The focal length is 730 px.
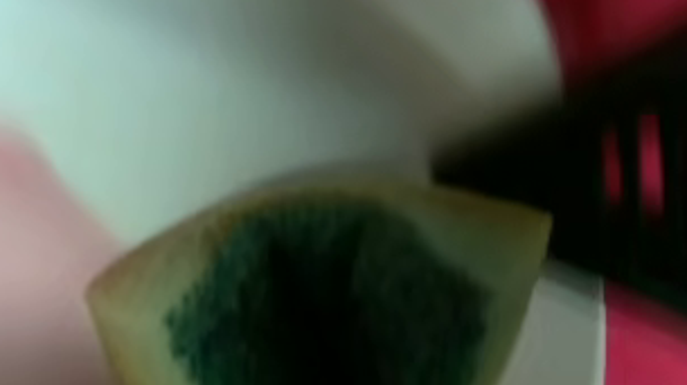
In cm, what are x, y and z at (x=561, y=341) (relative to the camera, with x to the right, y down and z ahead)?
(3.4, 2.3, 11.4)

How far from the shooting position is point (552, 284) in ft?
0.366

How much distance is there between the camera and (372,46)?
3.93 inches

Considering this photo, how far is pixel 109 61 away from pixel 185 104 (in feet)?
0.035

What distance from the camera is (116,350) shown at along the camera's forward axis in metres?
0.093

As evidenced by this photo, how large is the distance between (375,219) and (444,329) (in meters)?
0.017

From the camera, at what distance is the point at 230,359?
0.085 m

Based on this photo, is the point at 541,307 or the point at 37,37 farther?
the point at 541,307

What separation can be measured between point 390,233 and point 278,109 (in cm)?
2.2

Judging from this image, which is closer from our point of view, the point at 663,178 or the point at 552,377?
the point at 663,178

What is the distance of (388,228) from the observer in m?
0.095

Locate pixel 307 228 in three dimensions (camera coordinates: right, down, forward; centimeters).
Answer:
(-0.5, 0.5, 9.4)

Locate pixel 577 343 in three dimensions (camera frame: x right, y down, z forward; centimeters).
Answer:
(3.7, 2.4, 11.4)

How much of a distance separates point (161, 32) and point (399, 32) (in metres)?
0.032

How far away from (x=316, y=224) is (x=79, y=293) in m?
0.031

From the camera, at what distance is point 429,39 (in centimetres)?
10.2

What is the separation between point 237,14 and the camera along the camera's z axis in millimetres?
94

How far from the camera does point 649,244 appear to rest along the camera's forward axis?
0.093 meters

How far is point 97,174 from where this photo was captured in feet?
0.296
